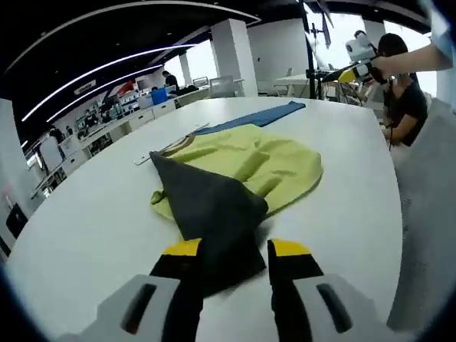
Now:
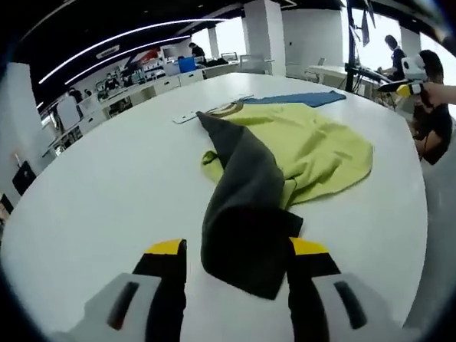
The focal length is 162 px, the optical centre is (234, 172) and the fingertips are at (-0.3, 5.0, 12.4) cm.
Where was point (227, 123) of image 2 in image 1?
[172, 162]
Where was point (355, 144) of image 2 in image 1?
[298, 158]
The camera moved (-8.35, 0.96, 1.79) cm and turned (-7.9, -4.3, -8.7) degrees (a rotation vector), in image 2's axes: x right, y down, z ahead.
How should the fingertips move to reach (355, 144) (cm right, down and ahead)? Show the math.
Match in image 1: (298, 158)
Lens distortion: too large to triangulate
Estimated depth ~ 23.2 cm
Right of the camera ~ 22.2 cm
Down from the camera ~ -5.2 cm
From the fingertips = (right, down, depth) - fingertips = (22.2, -5.2, 23.2) - (-0.3, 5.0, 12.4) = (22.5, -10.2, 10.8) cm
Is that point where the fingertips would close? no
